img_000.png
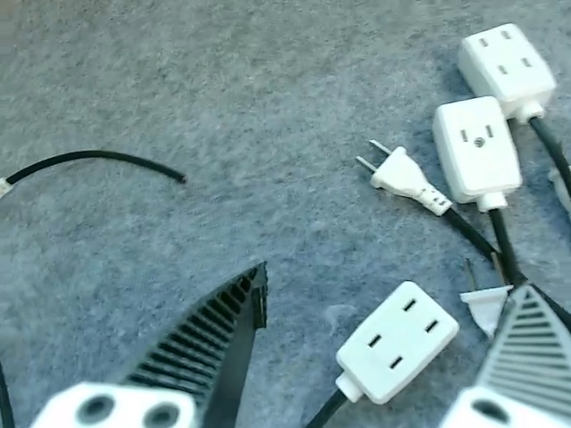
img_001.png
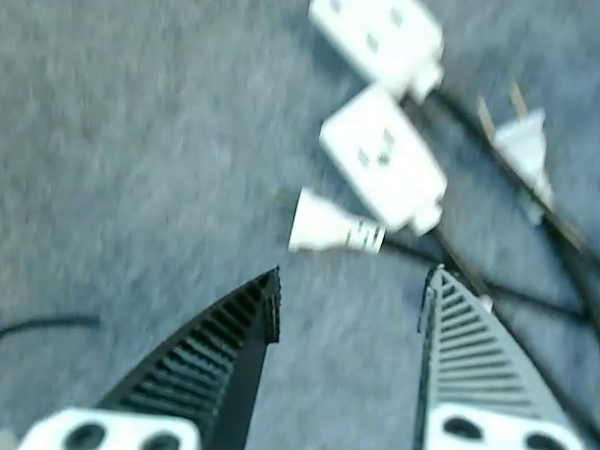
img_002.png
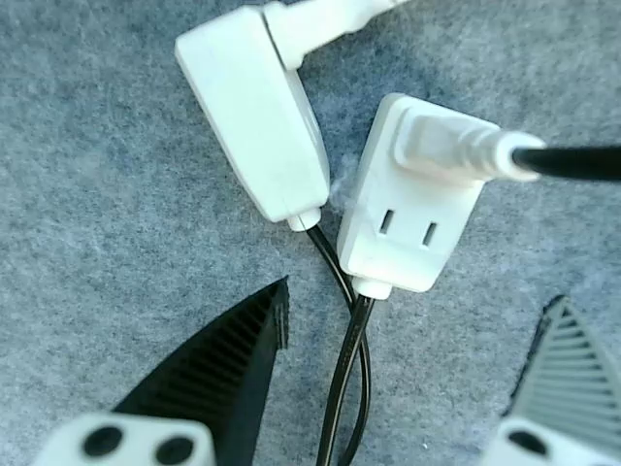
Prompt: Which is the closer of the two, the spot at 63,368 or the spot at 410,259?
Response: The spot at 410,259.

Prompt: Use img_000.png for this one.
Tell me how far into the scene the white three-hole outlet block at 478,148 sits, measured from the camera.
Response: About 19.9 centimetres.

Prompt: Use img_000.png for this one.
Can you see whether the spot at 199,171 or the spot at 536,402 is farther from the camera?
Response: The spot at 199,171.

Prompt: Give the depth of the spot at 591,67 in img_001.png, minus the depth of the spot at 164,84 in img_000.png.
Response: -10.3 centimetres.

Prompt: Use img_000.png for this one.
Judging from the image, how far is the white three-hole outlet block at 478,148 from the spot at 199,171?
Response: About 15.6 centimetres.

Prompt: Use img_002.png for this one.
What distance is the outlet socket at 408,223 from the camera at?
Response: About 12.0 centimetres.

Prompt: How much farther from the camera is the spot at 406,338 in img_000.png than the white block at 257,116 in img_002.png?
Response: 6.1 centimetres.

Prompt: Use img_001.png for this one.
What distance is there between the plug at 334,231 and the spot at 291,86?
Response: About 6.8 centimetres.

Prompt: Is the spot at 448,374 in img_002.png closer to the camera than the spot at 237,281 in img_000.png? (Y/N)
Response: N.

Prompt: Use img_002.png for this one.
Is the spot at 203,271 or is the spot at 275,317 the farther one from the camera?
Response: The spot at 203,271.

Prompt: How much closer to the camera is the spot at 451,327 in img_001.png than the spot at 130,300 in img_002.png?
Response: 6.4 centimetres.

